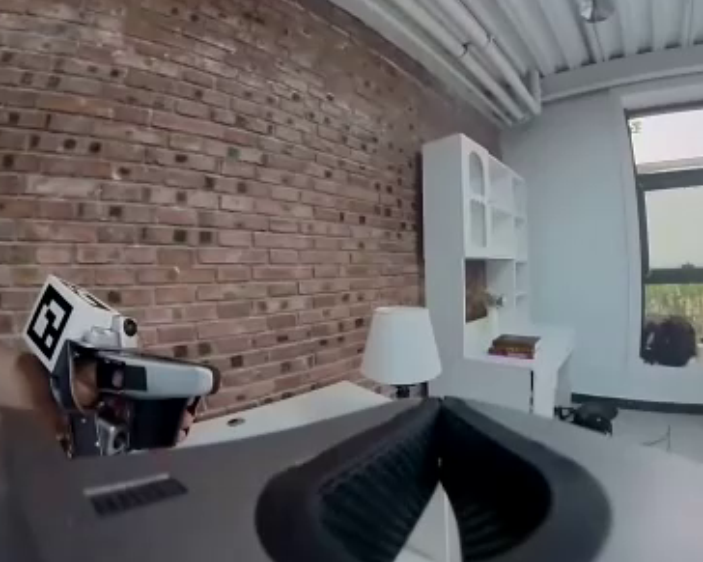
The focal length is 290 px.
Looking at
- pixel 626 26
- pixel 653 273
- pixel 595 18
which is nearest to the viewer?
pixel 595 18

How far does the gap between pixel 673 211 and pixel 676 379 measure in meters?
1.384

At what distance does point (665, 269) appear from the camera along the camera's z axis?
57.25 inches

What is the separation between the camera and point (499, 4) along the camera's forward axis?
1.234 m

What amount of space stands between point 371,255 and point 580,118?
2.193 meters

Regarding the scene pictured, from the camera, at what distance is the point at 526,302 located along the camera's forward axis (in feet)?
6.438

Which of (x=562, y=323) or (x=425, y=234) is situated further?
(x=562, y=323)

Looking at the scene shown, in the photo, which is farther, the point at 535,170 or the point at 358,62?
the point at 535,170

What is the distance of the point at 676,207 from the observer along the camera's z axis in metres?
1.344

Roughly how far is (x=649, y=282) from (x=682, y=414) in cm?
111.4

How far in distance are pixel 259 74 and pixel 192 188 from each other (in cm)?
51.4

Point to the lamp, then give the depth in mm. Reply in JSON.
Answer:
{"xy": [398, 348], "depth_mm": 708}

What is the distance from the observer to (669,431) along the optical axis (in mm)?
1111

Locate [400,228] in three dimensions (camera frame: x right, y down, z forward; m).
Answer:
(0.253, -0.275, 1.513)

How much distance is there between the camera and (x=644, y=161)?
1508 mm

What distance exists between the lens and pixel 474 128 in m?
1.999

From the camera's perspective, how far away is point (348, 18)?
1221 mm

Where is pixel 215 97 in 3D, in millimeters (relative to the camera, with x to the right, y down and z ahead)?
(-510, -617, 926)
